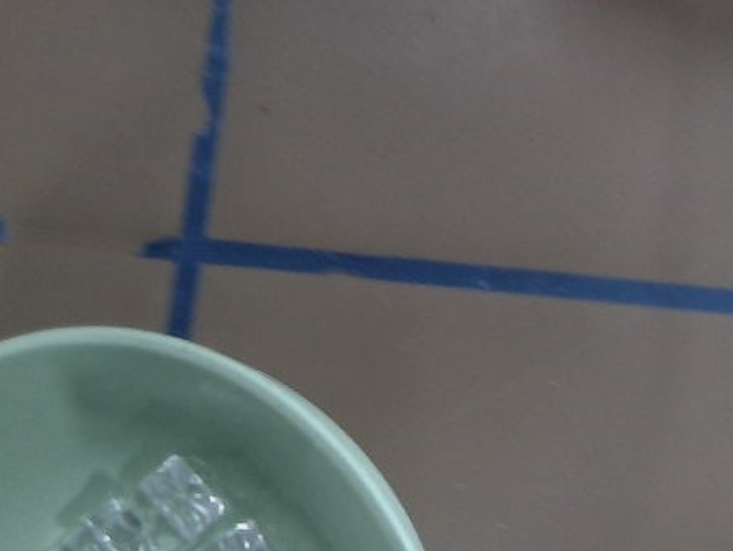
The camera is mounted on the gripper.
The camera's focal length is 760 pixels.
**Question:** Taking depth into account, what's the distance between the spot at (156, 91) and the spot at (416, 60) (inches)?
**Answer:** 4.0 inches

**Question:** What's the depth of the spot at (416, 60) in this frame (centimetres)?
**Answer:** 29.1 centimetres

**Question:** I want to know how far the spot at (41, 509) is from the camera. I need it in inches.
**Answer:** 8.2 inches

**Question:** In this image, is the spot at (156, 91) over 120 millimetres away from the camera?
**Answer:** Yes

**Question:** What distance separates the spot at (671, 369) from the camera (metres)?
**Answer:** 0.288 metres

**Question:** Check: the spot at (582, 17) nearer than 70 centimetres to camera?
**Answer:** Yes

